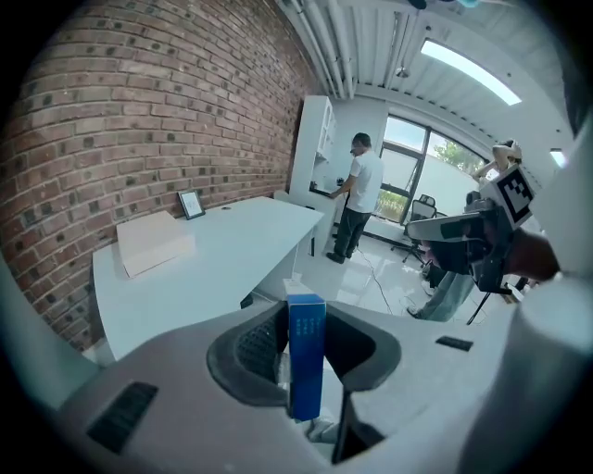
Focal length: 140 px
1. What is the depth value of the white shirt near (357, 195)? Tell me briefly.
I'd say 1.43 m.
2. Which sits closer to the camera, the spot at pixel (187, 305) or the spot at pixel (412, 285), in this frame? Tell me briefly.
The spot at pixel (187, 305), it seems.
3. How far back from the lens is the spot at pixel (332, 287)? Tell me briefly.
It's 1.36 m away.
